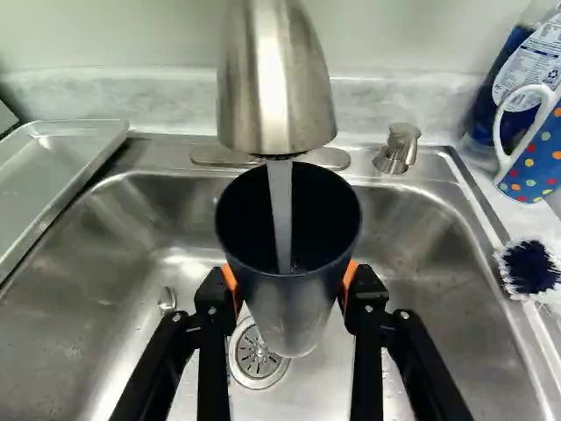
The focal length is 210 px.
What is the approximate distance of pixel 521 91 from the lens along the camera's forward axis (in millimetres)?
225

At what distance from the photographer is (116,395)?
1.055ft

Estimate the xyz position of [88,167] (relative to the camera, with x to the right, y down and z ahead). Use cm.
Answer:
(-29.2, -7.5, 29.8)

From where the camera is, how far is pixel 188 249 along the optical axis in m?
0.447

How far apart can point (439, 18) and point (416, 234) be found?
0.301 meters

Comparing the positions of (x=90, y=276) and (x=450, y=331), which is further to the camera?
(x=90, y=276)

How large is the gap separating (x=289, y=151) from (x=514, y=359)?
28.1 centimetres

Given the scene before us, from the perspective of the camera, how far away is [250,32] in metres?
0.080

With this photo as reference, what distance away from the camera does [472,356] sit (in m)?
0.227

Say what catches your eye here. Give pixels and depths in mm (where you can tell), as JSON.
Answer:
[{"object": "sink", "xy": [80, 237], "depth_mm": 295}, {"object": "soap pump", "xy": [401, 147], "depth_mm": 292}, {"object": "tumbler", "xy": [306, 303]}, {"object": "drain strainer", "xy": [258, 353], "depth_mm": 370}, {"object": "metal tray", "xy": [53, 172], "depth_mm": 325}]

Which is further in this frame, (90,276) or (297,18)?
(90,276)

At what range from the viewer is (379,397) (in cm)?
8.2

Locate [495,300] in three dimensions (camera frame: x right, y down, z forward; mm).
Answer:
(215, 84, 212)

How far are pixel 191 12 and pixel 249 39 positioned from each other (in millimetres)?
330

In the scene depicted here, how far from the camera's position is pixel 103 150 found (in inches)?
12.64

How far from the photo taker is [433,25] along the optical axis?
27.8 cm

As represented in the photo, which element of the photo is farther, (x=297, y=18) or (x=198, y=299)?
(x=198, y=299)

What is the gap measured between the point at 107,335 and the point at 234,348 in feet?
0.703
